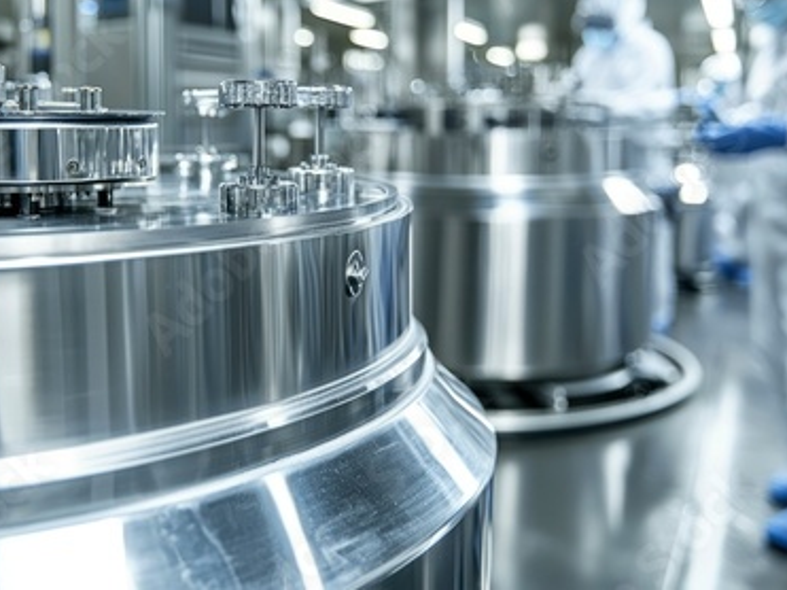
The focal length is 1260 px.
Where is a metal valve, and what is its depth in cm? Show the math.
Position in the image: (259, 177)
Opposite edges: (257, 81), (259, 215)
Apparent size = √((259 - 257)² + (215 - 81)²) = 134 px
Physical size ≈ 17.4 cm
Distance = focal length × physical size / apparent size = 1260 × 17.4 / 134 = 163.6 cm
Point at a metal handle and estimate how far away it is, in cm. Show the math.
Position in the image: (259, 105)
Opposite edges: (255, 81), (259, 181)
Apparent size = √((259 - 255)² + (181 - 81)²) = 100 px
Physical size ≈ 13.0 cm
Distance = focal length × physical size / apparent size = 1260 × 13.0 / 100 = 163.8 cm
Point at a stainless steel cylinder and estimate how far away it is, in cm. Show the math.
Position in the image: (522, 245)
Opposite edges: (372, 122), (631, 351)
Apparent size = √((631 - 372)² + (351 - 122)²) = 346 px
Physical size ≈ 106.7 cm
Distance = focal length × physical size / apparent size = 1260 × 106.7 / 346 = 388.6 cm
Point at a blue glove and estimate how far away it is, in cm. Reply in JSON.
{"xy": [741, 134], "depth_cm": 317.8}
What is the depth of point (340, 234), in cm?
161.4
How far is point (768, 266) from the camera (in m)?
3.319
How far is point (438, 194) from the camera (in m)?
3.922
